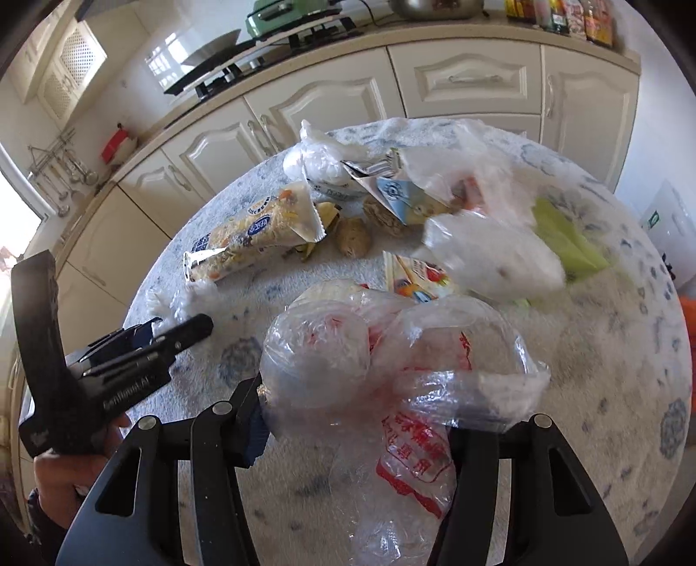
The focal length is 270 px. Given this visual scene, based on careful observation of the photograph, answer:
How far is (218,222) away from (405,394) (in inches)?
11.32

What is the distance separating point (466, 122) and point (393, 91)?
57.0 cm

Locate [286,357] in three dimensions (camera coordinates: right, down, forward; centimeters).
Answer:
(-1.8, 2.4, 8.6)

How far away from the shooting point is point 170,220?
1072mm

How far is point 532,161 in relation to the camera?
17.5cm

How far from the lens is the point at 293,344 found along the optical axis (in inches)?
3.40

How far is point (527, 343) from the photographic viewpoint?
11.6 centimetres

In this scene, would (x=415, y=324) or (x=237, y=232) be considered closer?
(x=415, y=324)

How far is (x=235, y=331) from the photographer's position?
0.622 ft

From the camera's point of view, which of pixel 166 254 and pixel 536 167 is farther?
pixel 166 254

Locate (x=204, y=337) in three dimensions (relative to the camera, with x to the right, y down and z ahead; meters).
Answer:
(-0.101, 0.038, 0.178)

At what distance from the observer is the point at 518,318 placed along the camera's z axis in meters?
0.125

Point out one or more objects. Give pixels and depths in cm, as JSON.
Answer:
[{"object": "white bag", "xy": [492, 256], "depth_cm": 7.3}, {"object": "torn blue-and-white wrapper", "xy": [399, 195], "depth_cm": 13.6}]

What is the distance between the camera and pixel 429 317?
8.9 centimetres

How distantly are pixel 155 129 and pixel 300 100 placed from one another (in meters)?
1.243

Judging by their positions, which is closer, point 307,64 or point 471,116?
point 307,64

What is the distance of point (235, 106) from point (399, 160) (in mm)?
730

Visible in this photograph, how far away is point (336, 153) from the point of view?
16.6 centimetres
